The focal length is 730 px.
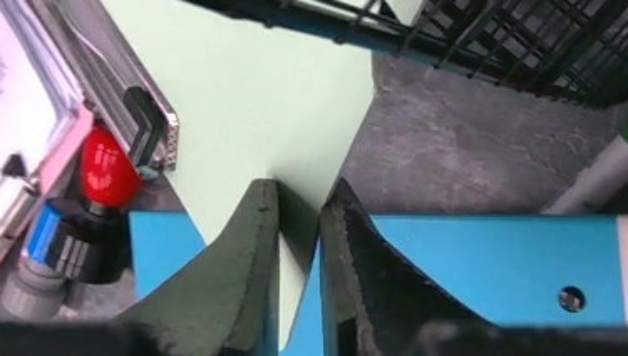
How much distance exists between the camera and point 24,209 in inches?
15.79

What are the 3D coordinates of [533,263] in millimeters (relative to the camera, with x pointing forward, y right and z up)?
(234, 70, -27)

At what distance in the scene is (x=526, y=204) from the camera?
265 millimetres

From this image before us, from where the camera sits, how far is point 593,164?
246mm

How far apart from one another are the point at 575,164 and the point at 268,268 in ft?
0.607

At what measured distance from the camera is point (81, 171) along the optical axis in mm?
395

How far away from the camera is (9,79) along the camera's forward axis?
396 mm

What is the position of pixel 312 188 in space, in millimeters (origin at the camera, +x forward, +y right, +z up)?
(136, 0, -2)

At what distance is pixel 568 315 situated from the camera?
0.228m

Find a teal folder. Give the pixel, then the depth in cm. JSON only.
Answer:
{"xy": [509, 276], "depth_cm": 23.9}

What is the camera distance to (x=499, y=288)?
0.241 m

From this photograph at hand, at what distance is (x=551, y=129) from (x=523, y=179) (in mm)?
21

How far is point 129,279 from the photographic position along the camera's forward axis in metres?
0.391

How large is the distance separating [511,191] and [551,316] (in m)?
0.053
